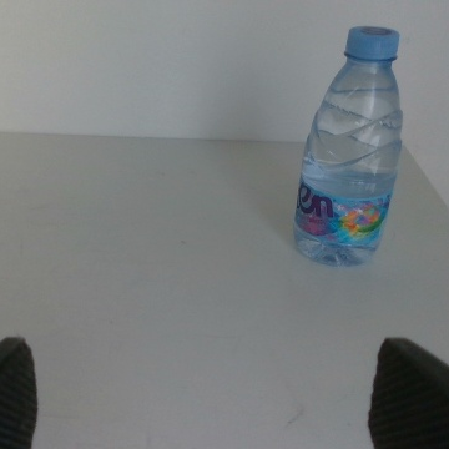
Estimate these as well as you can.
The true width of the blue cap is 1 inch.
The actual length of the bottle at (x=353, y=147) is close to 7 inches.
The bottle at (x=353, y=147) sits 15 inches from the camera.
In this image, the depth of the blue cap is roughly 14 inches.
